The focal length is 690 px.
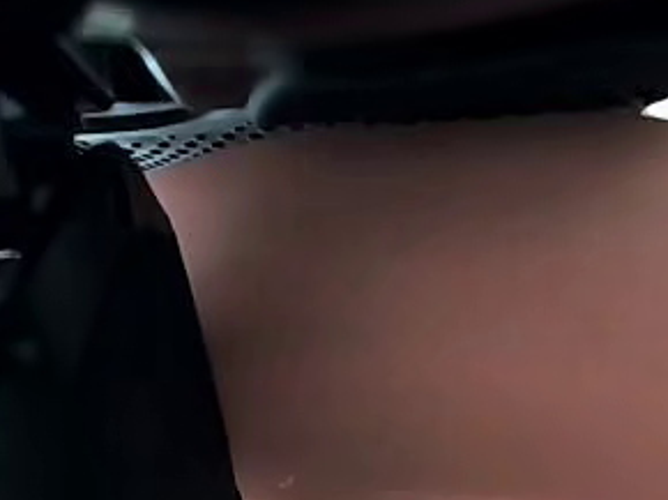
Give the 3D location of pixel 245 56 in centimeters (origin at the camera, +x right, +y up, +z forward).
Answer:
(-0.7, 1.5, 5.6)

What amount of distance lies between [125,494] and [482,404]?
3.7 cm

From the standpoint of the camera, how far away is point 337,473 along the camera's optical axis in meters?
0.073

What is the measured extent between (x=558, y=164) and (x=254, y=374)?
0.040 meters

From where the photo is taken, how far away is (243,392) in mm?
74

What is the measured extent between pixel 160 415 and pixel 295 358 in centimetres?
2.0

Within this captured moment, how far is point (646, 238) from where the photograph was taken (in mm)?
73

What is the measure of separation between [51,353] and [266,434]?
33mm

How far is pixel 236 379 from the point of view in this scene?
0.074 m

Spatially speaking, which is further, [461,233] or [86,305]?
[461,233]

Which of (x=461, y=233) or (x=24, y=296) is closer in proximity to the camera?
(x=24, y=296)

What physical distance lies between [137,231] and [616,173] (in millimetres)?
50

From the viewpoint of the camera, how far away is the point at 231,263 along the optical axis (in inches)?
2.98

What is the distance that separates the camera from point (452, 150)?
0.259 feet

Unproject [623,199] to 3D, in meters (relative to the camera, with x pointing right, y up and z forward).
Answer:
(0.030, 0.005, 0.074)

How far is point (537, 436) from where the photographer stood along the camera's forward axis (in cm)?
7.1

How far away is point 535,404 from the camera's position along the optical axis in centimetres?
7.1

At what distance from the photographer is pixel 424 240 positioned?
0.246ft

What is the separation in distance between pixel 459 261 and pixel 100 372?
1.56 inches

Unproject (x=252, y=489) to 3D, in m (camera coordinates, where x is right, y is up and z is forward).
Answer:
(-0.009, -0.027, 0.075)
